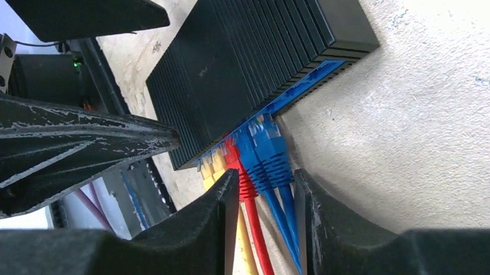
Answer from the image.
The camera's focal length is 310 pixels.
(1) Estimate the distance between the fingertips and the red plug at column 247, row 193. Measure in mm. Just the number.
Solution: 22
